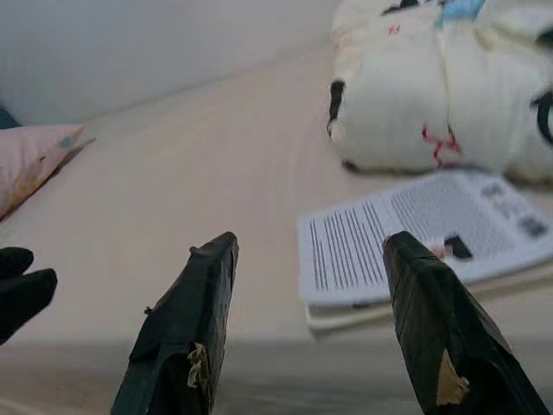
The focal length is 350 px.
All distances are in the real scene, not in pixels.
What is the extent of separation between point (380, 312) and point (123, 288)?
0.31 metres

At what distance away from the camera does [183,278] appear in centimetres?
7.6

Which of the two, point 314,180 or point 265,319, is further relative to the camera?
point 314,180

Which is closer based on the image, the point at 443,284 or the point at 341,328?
the point at 443,284

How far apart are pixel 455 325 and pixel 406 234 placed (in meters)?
0.04

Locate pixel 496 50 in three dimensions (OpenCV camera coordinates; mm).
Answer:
(194, -135, 306)

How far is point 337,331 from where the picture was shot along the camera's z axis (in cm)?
27.7

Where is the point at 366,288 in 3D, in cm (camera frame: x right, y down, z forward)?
(7.3, 6.8, 28.0)

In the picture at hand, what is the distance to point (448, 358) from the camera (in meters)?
0.07

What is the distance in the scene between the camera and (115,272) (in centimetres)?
45.2

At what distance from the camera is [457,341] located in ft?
0.21

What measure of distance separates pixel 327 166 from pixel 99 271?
332 mm

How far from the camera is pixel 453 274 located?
0.08 m

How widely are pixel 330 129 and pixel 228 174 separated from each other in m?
0.17

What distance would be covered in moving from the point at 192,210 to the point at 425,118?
323 millimetres

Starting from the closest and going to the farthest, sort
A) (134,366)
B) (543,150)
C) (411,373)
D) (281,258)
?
(134,366) → (411,373) → (543,150) → (281,258)

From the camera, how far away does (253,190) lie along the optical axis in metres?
0.48

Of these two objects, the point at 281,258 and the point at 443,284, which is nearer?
the point at 443,284

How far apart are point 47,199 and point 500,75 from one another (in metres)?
0.87

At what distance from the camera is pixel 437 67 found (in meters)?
0.32

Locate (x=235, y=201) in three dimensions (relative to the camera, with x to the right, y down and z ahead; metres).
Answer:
(-0.055, -0.004, 0.473)

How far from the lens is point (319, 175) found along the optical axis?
441mm

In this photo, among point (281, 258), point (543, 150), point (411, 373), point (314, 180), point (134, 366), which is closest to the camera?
point (134, 366)
